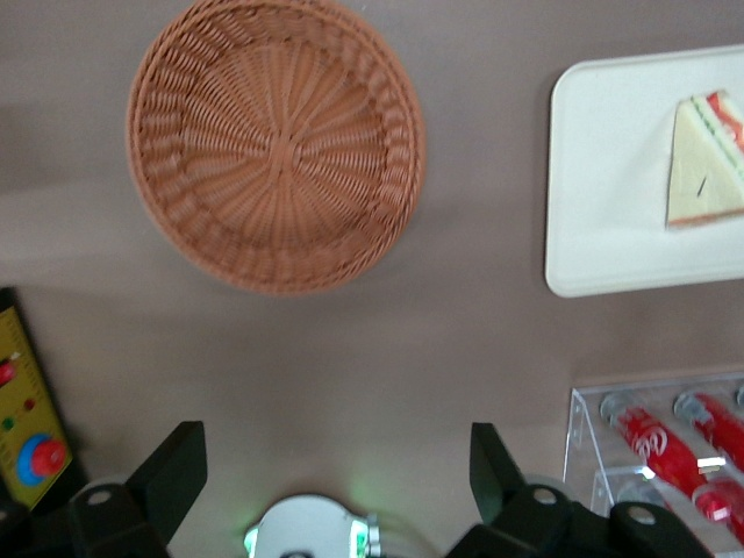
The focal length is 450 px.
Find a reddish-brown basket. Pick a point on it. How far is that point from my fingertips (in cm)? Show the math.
Where the fingertips would meet: pixel (341, 429), depth ≈ 16.3 cm
Reddish-brown basket: pixel (274, 127), depth ≈ 47.3 cm
Ahead = object depth − fingertip depth = 47.3 − 16.3 = 31.0 cm
Right of the fingertips ≈ -9.3 cm
Down from the fingertips ≈ -21.8 cm
Distance = √(ahead² + right² + down²) = √(31.0² + (-9.3)² + (-21.8)²) = 39.0 cm
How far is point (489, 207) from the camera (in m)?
0.527
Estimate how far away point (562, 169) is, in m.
0.513
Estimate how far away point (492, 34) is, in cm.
46.1
